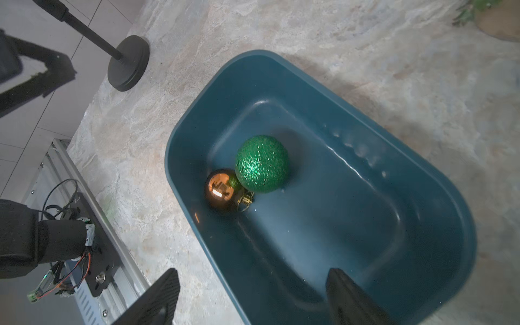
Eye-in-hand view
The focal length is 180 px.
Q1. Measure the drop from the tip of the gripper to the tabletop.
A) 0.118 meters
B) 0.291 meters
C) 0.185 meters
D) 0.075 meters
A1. A

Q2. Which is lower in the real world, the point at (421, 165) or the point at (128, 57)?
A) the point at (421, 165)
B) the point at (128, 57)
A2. B

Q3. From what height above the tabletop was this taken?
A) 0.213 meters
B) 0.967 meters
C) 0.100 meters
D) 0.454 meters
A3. A

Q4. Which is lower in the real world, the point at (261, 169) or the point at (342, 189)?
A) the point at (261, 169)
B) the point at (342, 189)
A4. B

